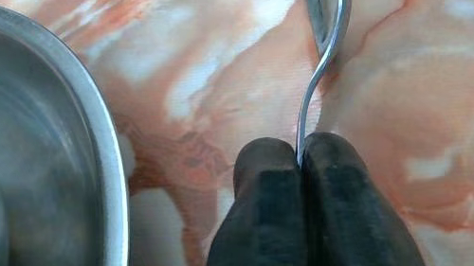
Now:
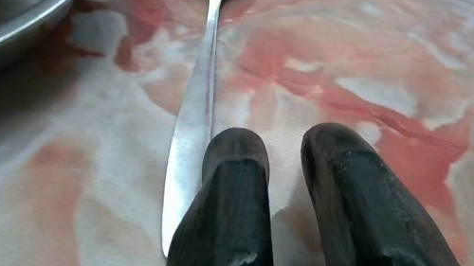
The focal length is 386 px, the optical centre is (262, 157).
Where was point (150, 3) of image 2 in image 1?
[186, 148]
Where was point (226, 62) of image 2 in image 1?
hidden
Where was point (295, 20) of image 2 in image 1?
[377, 82]
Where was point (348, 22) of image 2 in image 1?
[446, 48]
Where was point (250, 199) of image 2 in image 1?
on the gripper
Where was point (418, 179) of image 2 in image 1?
out of view
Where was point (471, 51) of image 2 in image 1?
out of view
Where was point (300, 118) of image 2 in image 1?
out of view
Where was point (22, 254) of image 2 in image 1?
out of view
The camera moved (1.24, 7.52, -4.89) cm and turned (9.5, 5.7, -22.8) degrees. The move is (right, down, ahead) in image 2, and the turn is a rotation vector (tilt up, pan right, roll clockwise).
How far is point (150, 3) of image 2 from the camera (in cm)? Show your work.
Match in image 1: (186, 148)
Lens distortion: small
With the camera's turn undone = (186, 148) rotated by (-9.5, -5.7, 22.8) degrees = (143, 174)
Disparity in y = 174 − 3 = 171 px
Pixels from centre = 174 − 157 = 17 px
Depth = (focal length × move down − pixels from centre × move ahead) ÷ disparity = (386 × 7.52 − 17 × (-4.89)) ÷ 171 = (2902.72 − (-83.13)) ÷ 171 = 2985.85 ÷ 171 = 17.5 cm
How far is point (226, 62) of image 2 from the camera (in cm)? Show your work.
Match in image 1: hidden, so can't triangulate
Depth ≈ 15.4 cm
